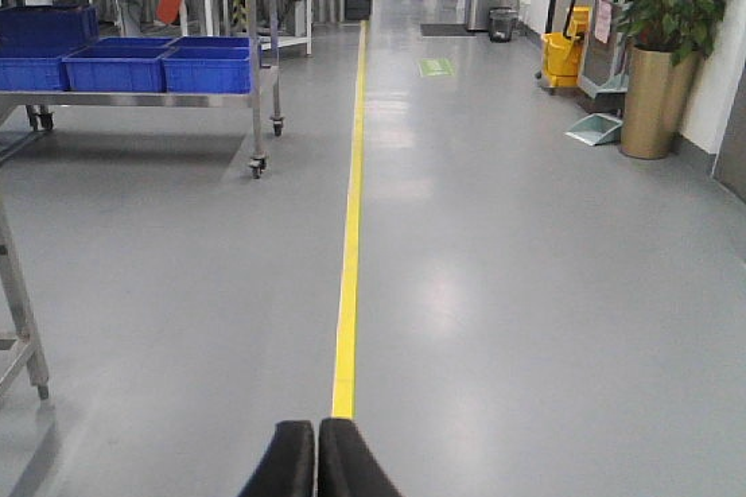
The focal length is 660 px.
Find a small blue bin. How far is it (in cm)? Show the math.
Pixel: (212, 70)
Endpoints: (164, 69), (250, 71)
Size in pixels = √((250 - 164)² + (71 - 69)²) = 86 px
Physical size ≈ 41.6 cm
Depth = focal length × physical size / size in pixels = 660 × 41.6 / 86 = 319.3 cm
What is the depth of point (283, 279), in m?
2.365
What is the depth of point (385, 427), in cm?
167.4
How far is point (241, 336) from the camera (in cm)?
204.8
